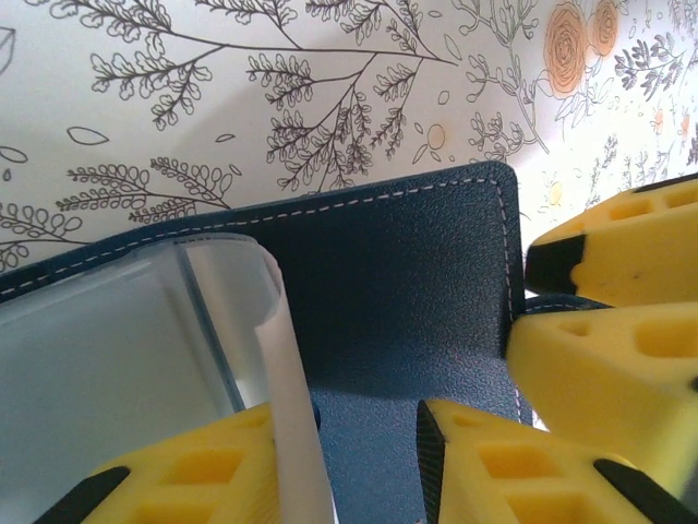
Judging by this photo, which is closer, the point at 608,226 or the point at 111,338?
the point at 111,338

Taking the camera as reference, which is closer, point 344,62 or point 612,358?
point 612,358

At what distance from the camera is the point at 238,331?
0.332 feet

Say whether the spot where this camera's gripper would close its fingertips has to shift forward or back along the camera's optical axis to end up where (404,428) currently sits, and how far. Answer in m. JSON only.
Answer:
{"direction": "forward", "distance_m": 0.019}

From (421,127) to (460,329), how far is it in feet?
0.25

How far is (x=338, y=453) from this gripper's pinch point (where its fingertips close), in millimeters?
26

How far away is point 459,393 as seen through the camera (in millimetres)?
105

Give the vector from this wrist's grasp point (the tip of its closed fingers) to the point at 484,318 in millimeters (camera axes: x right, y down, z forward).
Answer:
(28, -22, 2)

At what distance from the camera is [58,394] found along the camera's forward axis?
0.276 feet

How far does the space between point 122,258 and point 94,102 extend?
32mm

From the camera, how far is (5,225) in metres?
0.08

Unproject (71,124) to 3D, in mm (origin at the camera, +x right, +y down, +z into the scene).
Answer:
(-56, -27, 84)

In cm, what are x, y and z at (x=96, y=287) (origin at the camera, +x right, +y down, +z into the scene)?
(-5.3, 0.5, 8.7)

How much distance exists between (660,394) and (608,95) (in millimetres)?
220

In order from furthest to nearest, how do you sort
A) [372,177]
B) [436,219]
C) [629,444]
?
[372,177]
[436,219]
[629,444]

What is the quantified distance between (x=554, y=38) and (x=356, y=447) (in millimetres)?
187

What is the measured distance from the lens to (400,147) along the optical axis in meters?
0.14

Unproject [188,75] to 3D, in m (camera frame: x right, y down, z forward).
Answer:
(-0.037, -0.042, 0.096)

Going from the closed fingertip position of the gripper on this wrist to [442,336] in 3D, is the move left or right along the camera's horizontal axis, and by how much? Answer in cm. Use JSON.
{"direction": "right", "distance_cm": 1.9}

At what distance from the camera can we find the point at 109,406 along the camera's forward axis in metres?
0.09

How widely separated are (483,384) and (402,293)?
32mm

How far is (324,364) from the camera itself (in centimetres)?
10.2

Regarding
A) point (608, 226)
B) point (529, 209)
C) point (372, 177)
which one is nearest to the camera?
point (608, 226)

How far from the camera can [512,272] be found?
92 mm

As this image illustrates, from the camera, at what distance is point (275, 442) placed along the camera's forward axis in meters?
0.07

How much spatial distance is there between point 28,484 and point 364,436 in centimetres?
7.3

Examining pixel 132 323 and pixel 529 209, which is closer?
pixel 132 323
